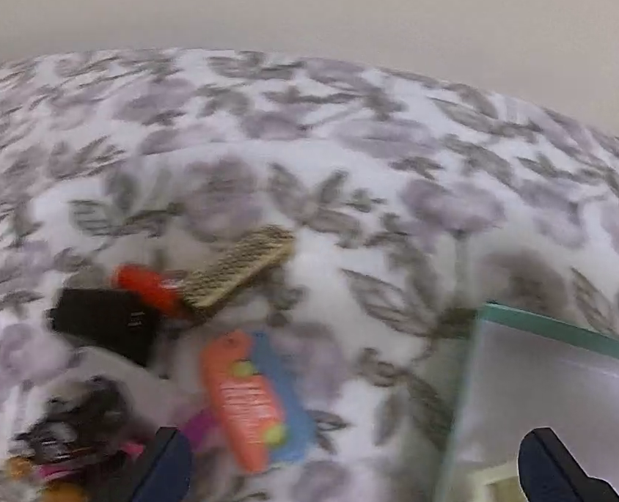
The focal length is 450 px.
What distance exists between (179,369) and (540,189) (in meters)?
0.278

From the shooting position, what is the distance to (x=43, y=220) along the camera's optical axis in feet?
1.001

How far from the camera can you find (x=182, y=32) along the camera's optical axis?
0.437m

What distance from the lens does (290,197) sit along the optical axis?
11.85 inches

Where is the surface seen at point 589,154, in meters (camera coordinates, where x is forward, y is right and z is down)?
(0.332, 0.238, -0.091)

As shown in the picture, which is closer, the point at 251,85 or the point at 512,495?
the point at 512,495

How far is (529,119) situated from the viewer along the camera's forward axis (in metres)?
0.354

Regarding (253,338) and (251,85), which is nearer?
(253,338)

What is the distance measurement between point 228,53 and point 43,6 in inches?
11.15

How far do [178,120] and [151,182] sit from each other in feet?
0.240

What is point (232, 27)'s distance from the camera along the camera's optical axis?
42.0 cm

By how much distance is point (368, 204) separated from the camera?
0.297m

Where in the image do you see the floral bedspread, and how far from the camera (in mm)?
(281, 152), 319 mm

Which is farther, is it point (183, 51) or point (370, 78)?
point (183, 51)

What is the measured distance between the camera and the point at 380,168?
31.3 cm

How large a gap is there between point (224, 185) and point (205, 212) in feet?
0.085

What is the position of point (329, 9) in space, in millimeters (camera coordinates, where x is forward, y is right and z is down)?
(382, 14, -229)

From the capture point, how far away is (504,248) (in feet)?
0.905
